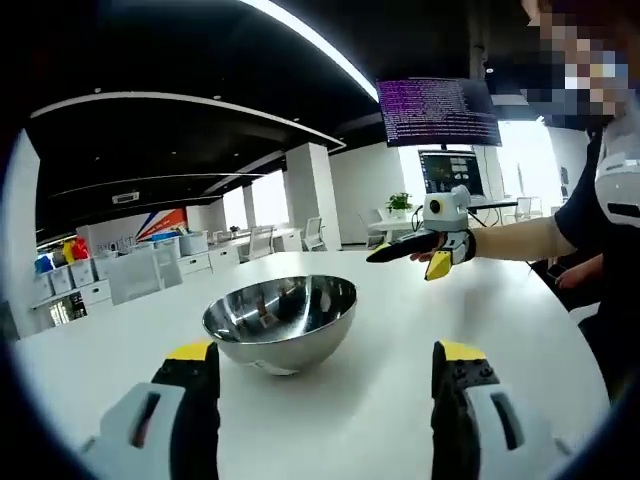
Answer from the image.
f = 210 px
Q1. What's the additional depth of point column 379, row 138 compared with point column 354, row 336, in inches? Reply in plain English.
A1. Along the optical axis, point column 379, row 138 is offset behind point column 354, row 336 by 164.3 in.

Q2. What's the range from the camera to point column 378, row 384, in inches? Reply in plain English.
A2. The depth at point column 378, row 384 is 7.6 in.

Q3. Estimate how far from the lens point column 228, row 260 is. I need it in inches. Reply in plain English.
A3. The distance between the lens and point column 228, row 260 is 87.4 in.

